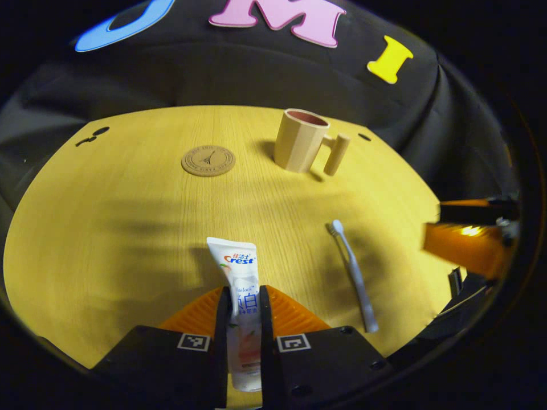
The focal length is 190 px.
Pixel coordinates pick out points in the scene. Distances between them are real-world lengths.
The segment joining point 356,105 and point 258,213 has a length of 62 centimeters.
The distance between the lens and point 262,110 is 49 centimeters.
The picture puts point 353,146 at a depth of 50 centimeters.
From the lens, point 182,126 is about 36 centimeters away.
The distance from the camera to point 356,105 minus the distance to point 258,213 comes out to 29 centimeters.
From where the picture was taken, point 179,327 is about 7 centimeters away.
